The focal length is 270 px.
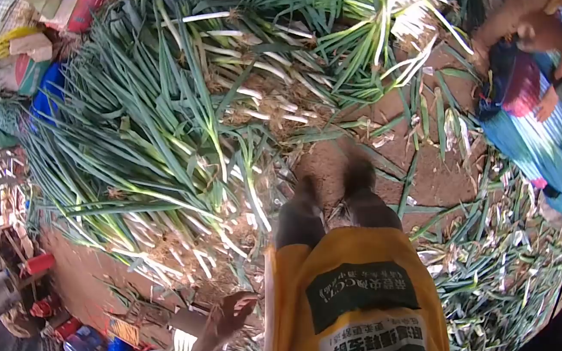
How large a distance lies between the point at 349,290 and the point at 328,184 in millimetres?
791

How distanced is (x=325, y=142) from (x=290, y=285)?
78.2cm

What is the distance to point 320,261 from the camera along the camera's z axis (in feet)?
1.864

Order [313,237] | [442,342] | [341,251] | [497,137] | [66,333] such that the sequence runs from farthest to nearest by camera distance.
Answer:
[66,333]
[497,137]
[313,237]
[341,251]
[442,342]

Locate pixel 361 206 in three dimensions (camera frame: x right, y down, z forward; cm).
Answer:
(28.5, 10.8, 89.8)

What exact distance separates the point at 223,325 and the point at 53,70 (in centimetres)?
189.0

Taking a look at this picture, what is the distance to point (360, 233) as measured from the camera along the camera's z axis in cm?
62.3

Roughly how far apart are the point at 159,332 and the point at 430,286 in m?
1.932

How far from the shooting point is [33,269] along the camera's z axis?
152.4cm

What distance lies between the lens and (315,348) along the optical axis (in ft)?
1.229

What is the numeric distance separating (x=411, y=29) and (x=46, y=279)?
129.79 inches

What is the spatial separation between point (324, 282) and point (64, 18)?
1887 mm

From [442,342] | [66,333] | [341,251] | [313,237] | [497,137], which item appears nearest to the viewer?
[442,342]

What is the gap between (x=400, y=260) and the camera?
531mm

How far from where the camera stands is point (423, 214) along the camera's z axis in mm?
1150

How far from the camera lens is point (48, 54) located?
1083mm

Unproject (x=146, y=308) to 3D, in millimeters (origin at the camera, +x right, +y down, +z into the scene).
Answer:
(-927, 952, 1525)

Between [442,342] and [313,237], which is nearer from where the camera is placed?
[442,342]

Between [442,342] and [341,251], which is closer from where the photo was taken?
[442,342]

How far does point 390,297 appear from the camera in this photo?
0.418 meters

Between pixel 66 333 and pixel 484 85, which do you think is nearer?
pixel 484 85

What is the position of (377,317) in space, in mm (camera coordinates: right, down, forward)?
(164, 231, 370)

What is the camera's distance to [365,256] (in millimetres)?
555
